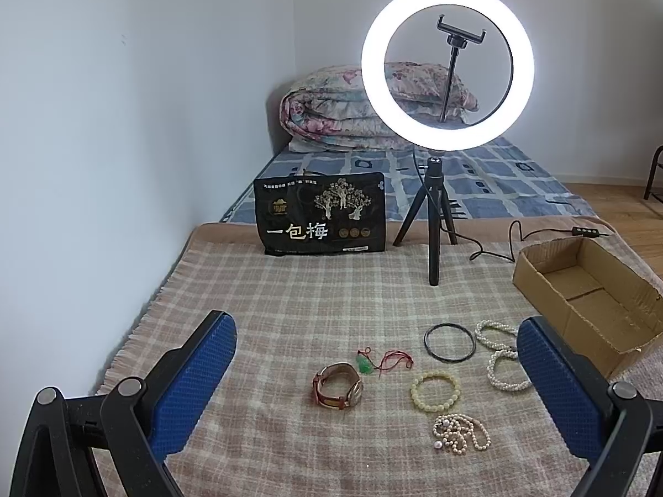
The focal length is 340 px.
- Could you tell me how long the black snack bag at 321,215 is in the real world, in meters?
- My estimate is 0.237 m.
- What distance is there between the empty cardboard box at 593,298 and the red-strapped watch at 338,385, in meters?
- About 0.428 m apart.
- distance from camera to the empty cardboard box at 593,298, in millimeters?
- The empty cardboard box at 593,298 sits about 474 mm away.
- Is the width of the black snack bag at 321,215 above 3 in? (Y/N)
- Y
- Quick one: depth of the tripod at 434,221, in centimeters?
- Estimated at 55.3 cm.
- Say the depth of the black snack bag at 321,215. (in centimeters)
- About 60.2 cm.
